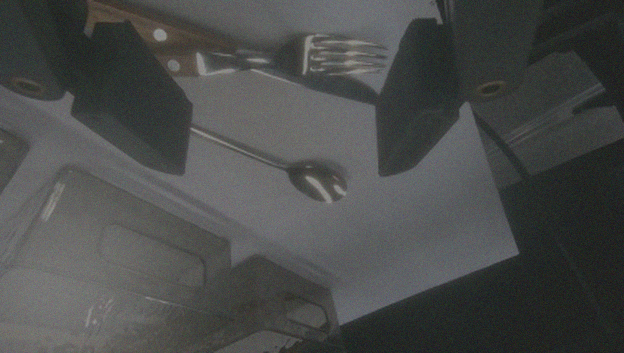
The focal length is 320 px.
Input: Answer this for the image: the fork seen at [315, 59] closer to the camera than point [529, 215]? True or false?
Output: True.
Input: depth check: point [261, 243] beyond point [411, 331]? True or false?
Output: False.
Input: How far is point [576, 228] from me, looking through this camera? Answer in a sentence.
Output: The range from the camera to point [576, 228] is 1118mm.
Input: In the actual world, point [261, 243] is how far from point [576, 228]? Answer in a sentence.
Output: The distance of point [261, 243] from point [576, 228] is about 1269mm.
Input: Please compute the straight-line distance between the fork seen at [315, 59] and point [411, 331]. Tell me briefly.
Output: Straight-line distance, the fork seen at [315, 59] to point [411, 331]: 1196mm.
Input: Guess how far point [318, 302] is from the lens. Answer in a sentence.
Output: The z-distance from the camera to point [318, 302] is 380mm.
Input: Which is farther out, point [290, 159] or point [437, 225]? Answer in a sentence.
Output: For point [290, 159] versus point [437, 225], the deeper object is point [437, 225].
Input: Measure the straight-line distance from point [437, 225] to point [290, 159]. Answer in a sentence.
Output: The actual distance between point [437, 225] and point [290, 159] is close to 201mm.
